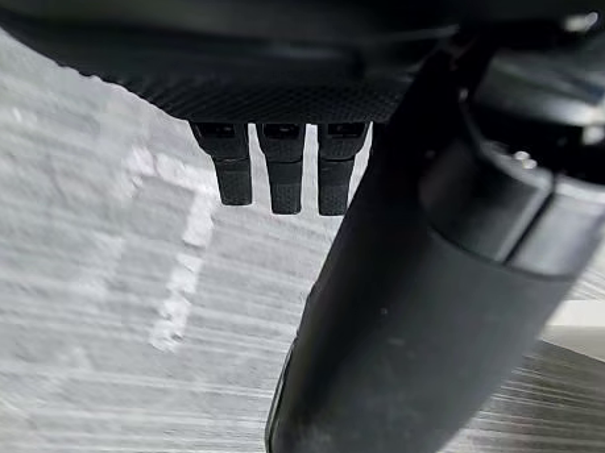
Relative to the camera, is the spot at <355, 58> nearer than the spot at <220, 303>?

Yes.

How far off is the spot at <215, 310> from whoever took this picture?

Around 636 millimetres.

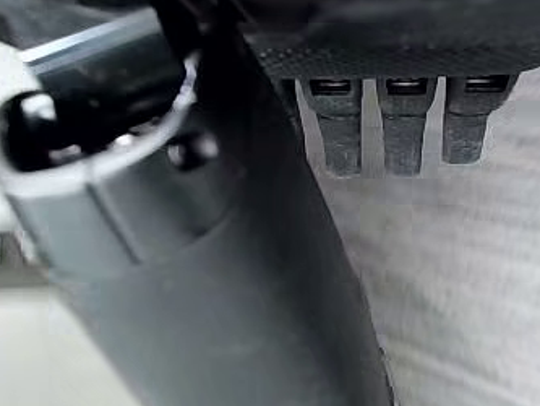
Relative to the camera, is the spot at <508, 78> nearer than the spot at <406, 112>?

Yes.

How far off is the spot at <487, 109> from whoever took this picture?

Around 127 millimetres.

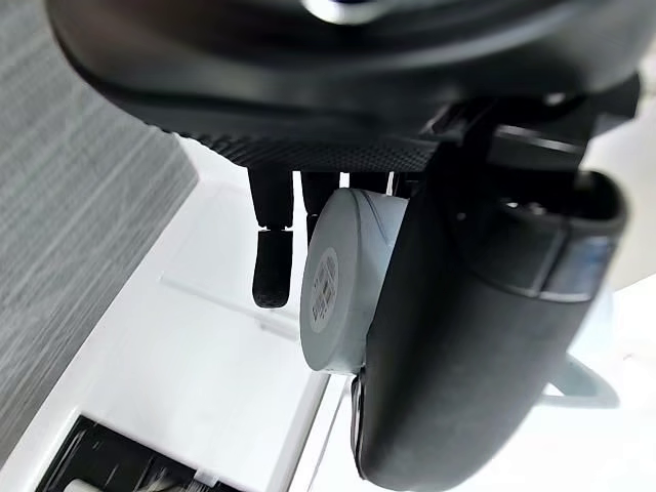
Relative to the camera, is the spot at <134, 320> nearer than the spot at <57, 175>?

No.

How far off is the spot at <123, 198> from whoever took this picture?

Around 915 millimetres.

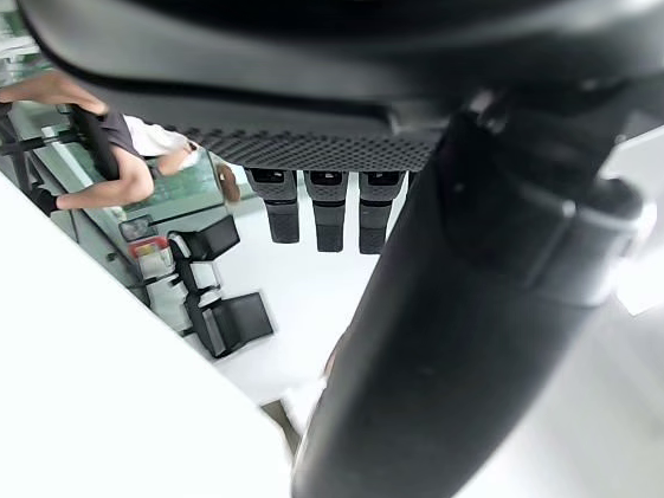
How far off is the spot at <569, 349> from whoever took this picture?

Around 52 millimetres.

